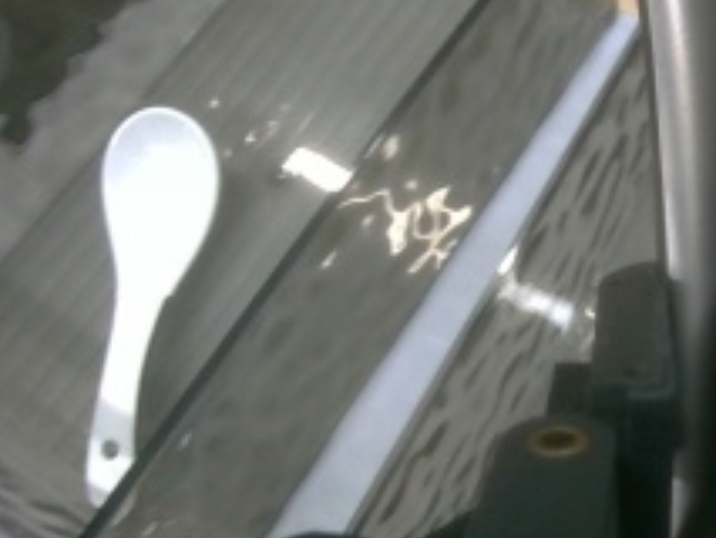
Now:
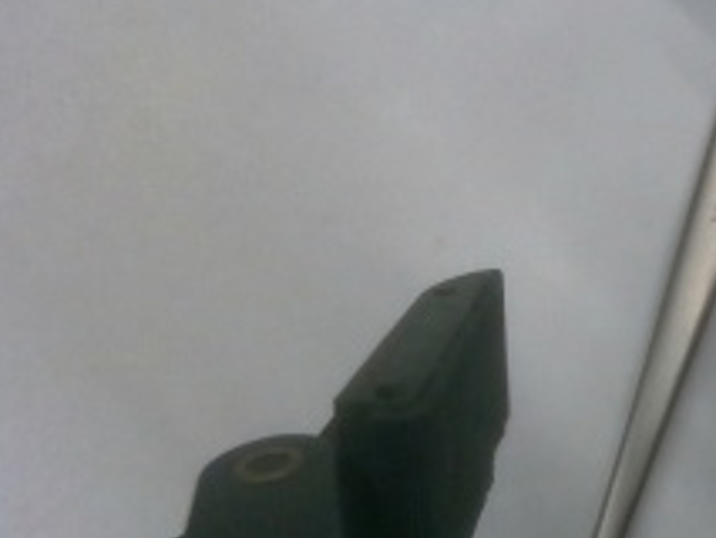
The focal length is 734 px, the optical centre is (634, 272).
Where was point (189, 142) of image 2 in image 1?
out of view
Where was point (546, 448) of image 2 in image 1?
out of view
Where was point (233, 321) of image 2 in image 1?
out of view
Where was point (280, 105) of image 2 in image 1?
out of view
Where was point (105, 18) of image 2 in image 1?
out of view
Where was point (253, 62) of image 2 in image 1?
out of view
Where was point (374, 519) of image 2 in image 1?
on the gripper
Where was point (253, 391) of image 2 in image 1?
out of view
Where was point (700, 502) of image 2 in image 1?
out of view
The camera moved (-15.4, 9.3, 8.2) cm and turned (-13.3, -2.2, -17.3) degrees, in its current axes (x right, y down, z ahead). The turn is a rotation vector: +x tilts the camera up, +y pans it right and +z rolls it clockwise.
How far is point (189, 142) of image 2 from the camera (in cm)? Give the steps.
Same point in image 1: out of view, so can't triangulate
Depth ≈ 16.0 cm
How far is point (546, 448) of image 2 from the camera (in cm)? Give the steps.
Same point in image 1: out of view, so can't triangulate
Depth ≈ 15.1 cm
